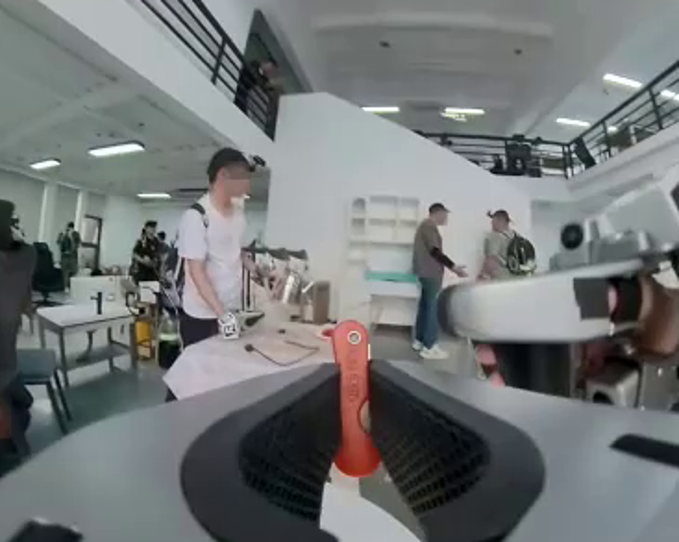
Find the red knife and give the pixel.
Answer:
(352, 398)

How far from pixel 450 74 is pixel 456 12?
1748 mm

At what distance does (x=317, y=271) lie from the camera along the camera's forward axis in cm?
386.9

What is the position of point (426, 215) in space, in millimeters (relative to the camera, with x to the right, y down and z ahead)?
(1182, -742, 3609)

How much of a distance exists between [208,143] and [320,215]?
188.5 cm

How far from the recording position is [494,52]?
14.146ft

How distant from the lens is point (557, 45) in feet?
11.880

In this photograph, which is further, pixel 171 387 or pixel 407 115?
pixel 407 115

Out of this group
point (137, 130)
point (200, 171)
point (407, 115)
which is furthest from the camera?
point (407, 115)

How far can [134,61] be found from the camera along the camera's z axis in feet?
4.942

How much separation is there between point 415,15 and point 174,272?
19.212 feet

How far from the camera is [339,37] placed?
15.056ft

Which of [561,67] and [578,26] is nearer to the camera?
[578,26]

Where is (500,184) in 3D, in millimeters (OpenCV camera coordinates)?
(2295, -1193, 3463)

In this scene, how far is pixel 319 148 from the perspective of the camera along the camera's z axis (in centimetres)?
383.1

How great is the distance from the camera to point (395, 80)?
224.68 inches

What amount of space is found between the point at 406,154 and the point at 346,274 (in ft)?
6.200

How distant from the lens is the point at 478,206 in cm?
351.9
